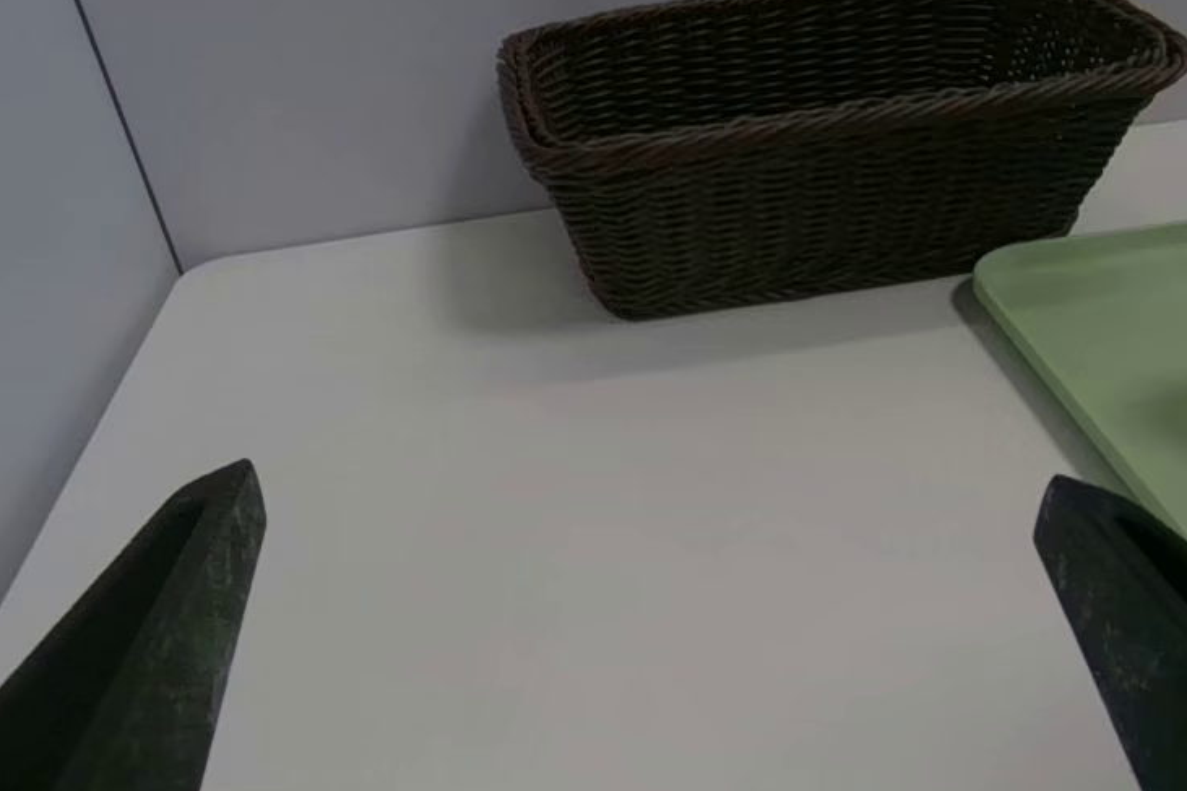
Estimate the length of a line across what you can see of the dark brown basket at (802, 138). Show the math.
True span ≈ 26.3 cm
Opposite edges: (538, 179), (1167, 84)
Span in the image = √((1167 - 538)² + (179 - 84)²) = 636 px
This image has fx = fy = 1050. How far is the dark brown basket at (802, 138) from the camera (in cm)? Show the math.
Distance from the camera = focal length × true span / span in the image = 1050 × 26.3 / 636 = 43.4 cm
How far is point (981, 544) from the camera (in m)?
0.36
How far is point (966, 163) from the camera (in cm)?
45.7
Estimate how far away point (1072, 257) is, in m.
0.50
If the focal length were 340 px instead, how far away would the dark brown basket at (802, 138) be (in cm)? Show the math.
Distance from the camera = focal length × true span / span in the image = 340 × 26.3 / 636 = 14.1 cm
